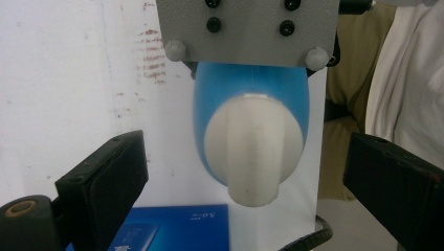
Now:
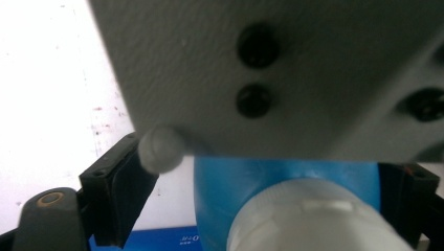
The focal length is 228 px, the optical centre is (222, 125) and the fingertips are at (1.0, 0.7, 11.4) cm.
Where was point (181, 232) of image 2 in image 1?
[192, 210]
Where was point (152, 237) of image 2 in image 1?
[166, 213]
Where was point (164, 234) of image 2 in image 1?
[177, 211]
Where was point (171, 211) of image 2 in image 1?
[181, 192]
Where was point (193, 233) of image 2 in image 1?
[202, 211]
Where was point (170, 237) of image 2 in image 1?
[182, 214]
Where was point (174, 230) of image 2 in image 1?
[185, 208]
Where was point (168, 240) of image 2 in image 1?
[180, 215]
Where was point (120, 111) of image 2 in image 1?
[140, 96]
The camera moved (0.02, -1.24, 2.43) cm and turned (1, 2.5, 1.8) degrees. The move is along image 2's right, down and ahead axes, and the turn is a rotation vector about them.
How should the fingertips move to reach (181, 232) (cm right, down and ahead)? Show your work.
Match in image 1: (192, 210)
Lens distortion: small
Without the rotation = (192, 210) rotated by (-1, -2.5, -1.8) degrees = (184, 216)
Disparity in y = 216 - 232 = -16 px
Pixels from centre = 216 - 125 = 91 px
Depth = (focal length * move down - pixels from centre * move ahead) / disparity = (228 * (-1.24) - 91 * 2.43) / (-16) = (-282.72 - 221.13) / (-16) = -503.85 / (-16) = 31.5 cm
Right of the camera = (x - centre x) * depth / focal length = (181 - 222) * 31.5 / 228 = -5.7 cm
Down from the camera = (y - centre y) * depth / focal length = (232 - 125) * 31.5 / 228 = 14.8 cm
Offset = (right, down, depth) - fingertips = (-5.7, 14.8, 31.5) - (1.0, 0.7, 11.4) = (-6.7, 14.1, 20.1) cm
Between the fingers? no
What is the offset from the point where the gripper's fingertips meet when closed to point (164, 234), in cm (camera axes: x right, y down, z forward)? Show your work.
Match in image 1: (177, 211)
Lens distortion: small
Without the rotation = (177, 211) rotated by (-1, -2.5, -1.8) degrees = (169, 218)
Disparity in y = 218 - 234 = -16 px
Pixels from centre = 218 - 125 = 93 px
Depth = (focal length * move down - pixels from centre * move ahead) / disparity = (228 * (-1.24) - 93 * 2.43) / (-16) = (-282.72 - 225.99) / (-16) = -508.71 / (-16) = 31.8 cm
Right of the camera = (x - centre x) * depth / focal length = (164 - 222) * 31.8 / 228 = -8.1 cm
Down from the camera = (y - centre y) * depth / focal length = (234 - 125) * 31.8 / 228 = 15.2 cm
Offset = (right, down, depth) - fingertips = (-8.1, 15.2, 31.8) - (1.0, 0.7, 11.4) = (-9.1, 14.5, 20.4) cm
Between the fingers? no
